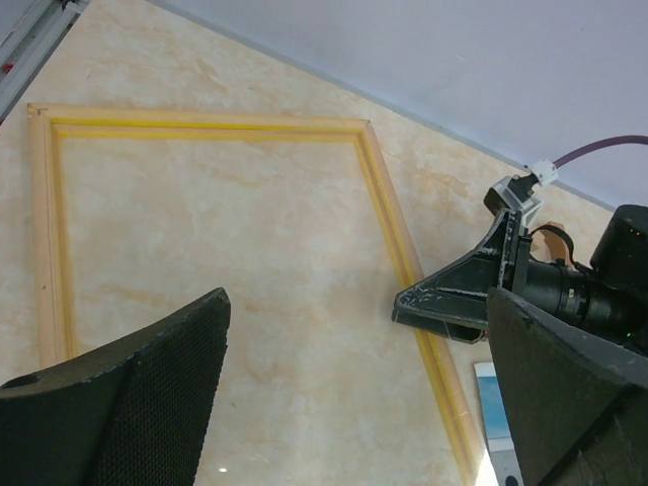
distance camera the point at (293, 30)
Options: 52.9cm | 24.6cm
52.9cm
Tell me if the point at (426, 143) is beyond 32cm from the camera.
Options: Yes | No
Yes
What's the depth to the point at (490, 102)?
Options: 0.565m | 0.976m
0.565m
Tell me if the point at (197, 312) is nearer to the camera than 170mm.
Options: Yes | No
Yes
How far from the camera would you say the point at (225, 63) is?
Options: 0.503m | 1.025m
0.503m
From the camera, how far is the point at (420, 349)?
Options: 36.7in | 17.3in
17.3in
